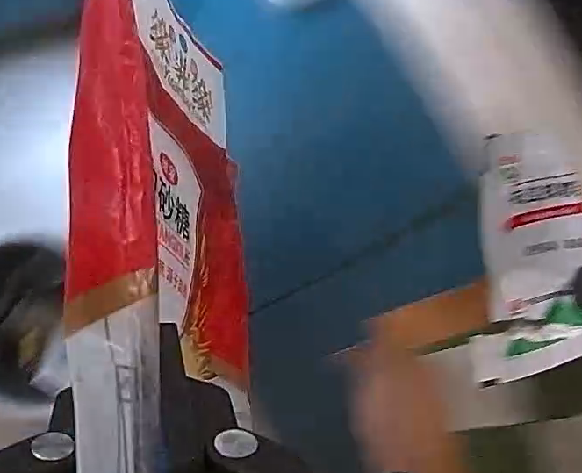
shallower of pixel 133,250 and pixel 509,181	pixel 133,250
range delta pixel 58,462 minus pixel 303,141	-0.392 meters
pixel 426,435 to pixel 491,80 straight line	0.260 meters
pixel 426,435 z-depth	0.396 meters
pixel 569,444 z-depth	0.291 meters
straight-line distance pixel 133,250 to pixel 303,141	0.387 meters
